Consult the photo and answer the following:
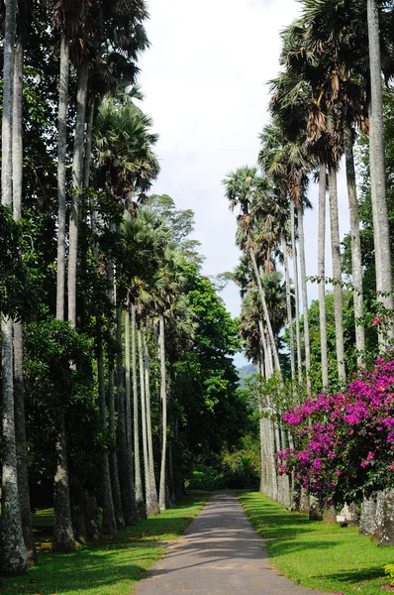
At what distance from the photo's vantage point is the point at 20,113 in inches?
823

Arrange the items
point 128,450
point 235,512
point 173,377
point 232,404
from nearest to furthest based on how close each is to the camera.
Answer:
point 128,450, point 235,512, point 173,377, point 232,404

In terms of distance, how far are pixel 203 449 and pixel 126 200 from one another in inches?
1510

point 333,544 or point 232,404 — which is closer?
point 333,544

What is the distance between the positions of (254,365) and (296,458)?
54035 millimetres

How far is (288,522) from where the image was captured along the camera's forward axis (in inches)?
1302

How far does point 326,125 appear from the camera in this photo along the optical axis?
86.4 feet

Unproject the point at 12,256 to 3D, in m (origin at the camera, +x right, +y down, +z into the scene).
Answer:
(-3.34, -0.74, 14.41)

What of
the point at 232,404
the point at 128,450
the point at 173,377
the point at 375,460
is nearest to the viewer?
the point at 375,460

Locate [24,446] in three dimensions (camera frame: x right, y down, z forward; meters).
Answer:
(-4.35, 3.75, 20.06)

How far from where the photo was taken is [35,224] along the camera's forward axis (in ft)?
79.0

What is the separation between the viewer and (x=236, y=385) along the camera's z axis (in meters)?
75.4

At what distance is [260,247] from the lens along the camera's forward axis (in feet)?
172

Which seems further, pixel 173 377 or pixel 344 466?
pixel 173 377

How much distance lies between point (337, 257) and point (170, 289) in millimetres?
20740

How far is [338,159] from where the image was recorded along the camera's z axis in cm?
2766

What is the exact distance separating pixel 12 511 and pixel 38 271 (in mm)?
5926

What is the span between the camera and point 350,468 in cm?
1348

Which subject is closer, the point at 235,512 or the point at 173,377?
the point at 235,512

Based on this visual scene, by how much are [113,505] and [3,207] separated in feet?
69.9

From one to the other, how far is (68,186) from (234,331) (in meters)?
45.8

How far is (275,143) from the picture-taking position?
132 ft

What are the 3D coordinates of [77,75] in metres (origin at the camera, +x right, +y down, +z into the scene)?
(-4.14, -7.69, 27.66)
